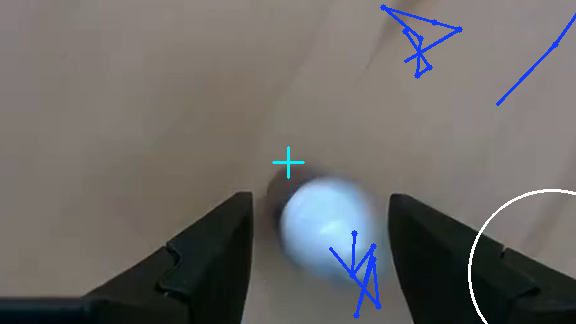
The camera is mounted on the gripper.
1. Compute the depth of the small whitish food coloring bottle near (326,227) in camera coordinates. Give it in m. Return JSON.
{"value_m": 0.104}
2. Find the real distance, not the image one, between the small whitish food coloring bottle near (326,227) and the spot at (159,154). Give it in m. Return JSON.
{"value_m": 0.047}
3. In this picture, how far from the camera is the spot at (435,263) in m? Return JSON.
{"value_m": 0.082}
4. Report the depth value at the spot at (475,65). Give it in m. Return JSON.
{"value_m": 0.124}
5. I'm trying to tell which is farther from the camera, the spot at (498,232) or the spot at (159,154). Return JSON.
{"value": "spot at (498,232)"}
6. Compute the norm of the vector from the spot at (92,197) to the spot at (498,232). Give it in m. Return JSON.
{"value_m": 0.120}
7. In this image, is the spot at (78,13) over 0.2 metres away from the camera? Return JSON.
{"value": false}
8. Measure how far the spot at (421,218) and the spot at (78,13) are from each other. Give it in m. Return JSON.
{"value_m": 0.095}
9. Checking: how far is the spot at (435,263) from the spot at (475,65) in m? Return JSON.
{"value_m": 0.069}
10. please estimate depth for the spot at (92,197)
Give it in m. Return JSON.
{"value_m": 0.108}
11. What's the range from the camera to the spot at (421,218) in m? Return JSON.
{"value_m": 0.090}
